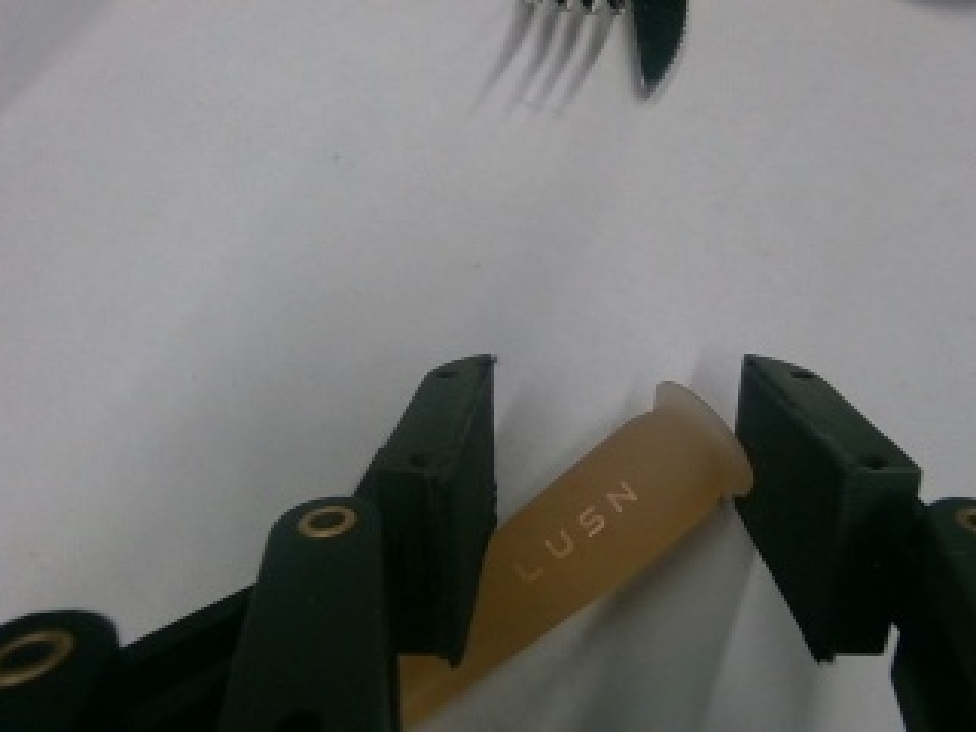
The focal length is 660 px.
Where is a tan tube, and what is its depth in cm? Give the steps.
Pixel: (605, 516)
Edge pixels: (517, 513), (586, 602)
Size in pixels = √((586 − 517)² + (602 − 513)²) = 113 px
Real size ≈ 1.4 cm
Depth = focal length × real size ÷ size in pixels = 660 × 1.4 ÷ 113 = 8.2 cm
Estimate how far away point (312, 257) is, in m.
0.13
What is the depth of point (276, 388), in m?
0.12
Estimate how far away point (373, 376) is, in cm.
11.8
